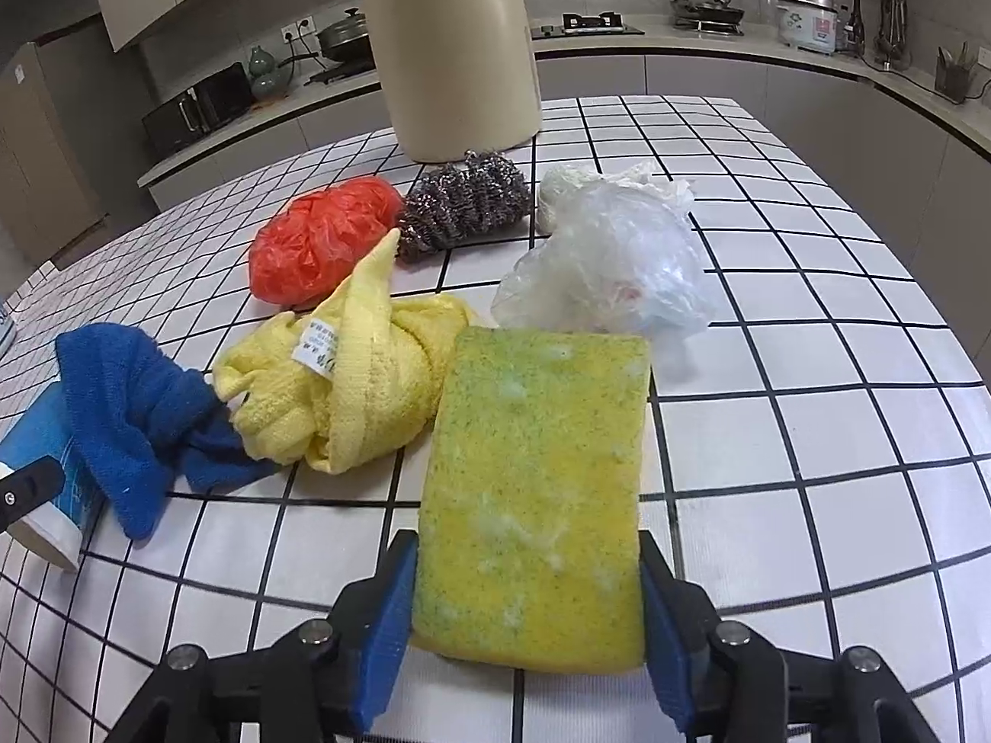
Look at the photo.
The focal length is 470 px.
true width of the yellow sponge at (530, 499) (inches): 2
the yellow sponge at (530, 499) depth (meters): 0.11
